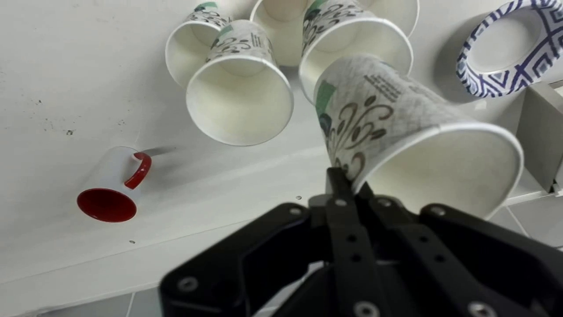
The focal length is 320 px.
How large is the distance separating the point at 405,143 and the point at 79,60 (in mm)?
497

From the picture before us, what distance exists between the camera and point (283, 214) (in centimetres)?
11.9

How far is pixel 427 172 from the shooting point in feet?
0.616

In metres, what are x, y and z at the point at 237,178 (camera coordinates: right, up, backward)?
(-0.094, -0.036, -0.649)

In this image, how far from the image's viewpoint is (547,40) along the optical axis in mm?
468

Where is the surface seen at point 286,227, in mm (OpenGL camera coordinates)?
(1, -23, -112)

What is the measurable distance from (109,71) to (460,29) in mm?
517

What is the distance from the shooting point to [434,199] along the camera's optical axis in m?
0.183

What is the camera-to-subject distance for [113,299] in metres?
0.730

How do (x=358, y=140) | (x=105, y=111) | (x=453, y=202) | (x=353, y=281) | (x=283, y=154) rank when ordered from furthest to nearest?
(x=283, y=154), (x=105, y=111), (x=453, y=202), (x=358, y=140), (x=353, y=281)

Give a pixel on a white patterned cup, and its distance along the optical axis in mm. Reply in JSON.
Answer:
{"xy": [364, 109], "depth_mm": 158}

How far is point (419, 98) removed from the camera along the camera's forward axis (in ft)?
0.486

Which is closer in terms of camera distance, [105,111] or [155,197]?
[105,111]

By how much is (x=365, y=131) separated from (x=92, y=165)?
1.973 ft

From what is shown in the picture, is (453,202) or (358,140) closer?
(358,140)

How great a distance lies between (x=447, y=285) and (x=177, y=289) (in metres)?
0.067

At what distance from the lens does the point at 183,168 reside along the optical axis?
2.039 feet

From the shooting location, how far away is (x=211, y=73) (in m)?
0.272
